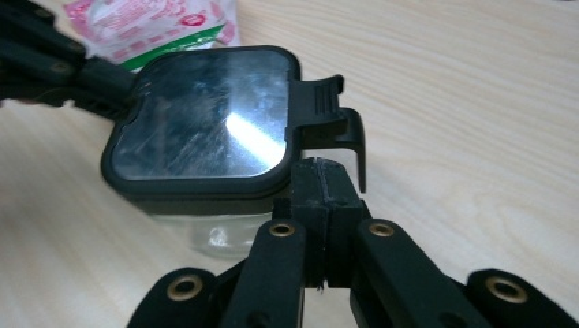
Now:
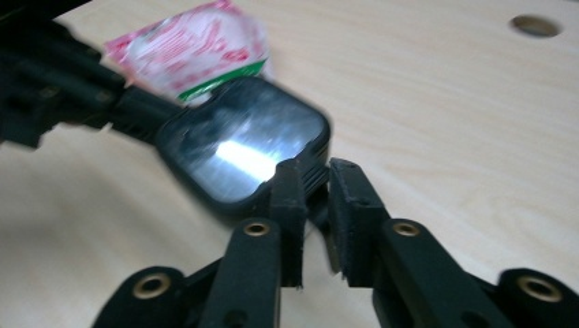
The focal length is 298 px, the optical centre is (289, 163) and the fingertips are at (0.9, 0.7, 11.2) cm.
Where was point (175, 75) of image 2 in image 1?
[126, 42]
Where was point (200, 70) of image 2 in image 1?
[151, 36]
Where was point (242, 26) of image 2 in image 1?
out of view
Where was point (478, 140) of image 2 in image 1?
[471, 123]
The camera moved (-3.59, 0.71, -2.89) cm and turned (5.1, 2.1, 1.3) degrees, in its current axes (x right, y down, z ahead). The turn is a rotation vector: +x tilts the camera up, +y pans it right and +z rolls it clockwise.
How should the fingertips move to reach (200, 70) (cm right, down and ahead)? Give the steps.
Match in image 1: (151, 36)
Lens distortion: small
Corrected for the turn = (151, 36) rotated by (-5.1, -2.1, -1.3) degrees = (140, 68)
Shift in x = 140 - 200 = -60 px
Pixels from centre = 140 - 289 = -149 px
Depth = (focal length * move right - pixels from centre * move ahead) / shift = (298 * (-3.59) - (-149) * (-2.89)) / (-60) = (-1069.82 - 430.61) / (-60) = -1500.43 / (-60) = 25.0 cm
Right of the camera = (x - centre x) * depth / focal length = (200 - 289) * 25.0 / 298 = -7.5 cm
Down from the camera = (y - centre y) * depth / focal length = (70 - 163) * 25.0 / 298 = -7.8 cm
From the fingertips = (right, down, depth) - fingertips = (-7.5, -7.8, 25.0) - (0.9, 0.7, 11.2) = (-8.4, -8.5, 13.8) cm
Between the fingers? no
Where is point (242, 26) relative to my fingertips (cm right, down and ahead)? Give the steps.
Match in image 1: out of view, so can't triangulate
Estimated depth: about 27.6 cm
Right of the camera = (x - centre x) * depth / focal length = (242 - 289) * 27.6 / 298 = -4.4 cm
Down from the camera = (y - centre y) * depth / focal length = (26 - 163) * 27.6 / 298 = -12.7 cm
From the fingertips = (right, down, depth) - fingertips = (-4.4, -12.7, 27.6) - (0.9, 0.7, 11.2) = (-5.3, -13.4, 16.4) cm
Between the fingers? no
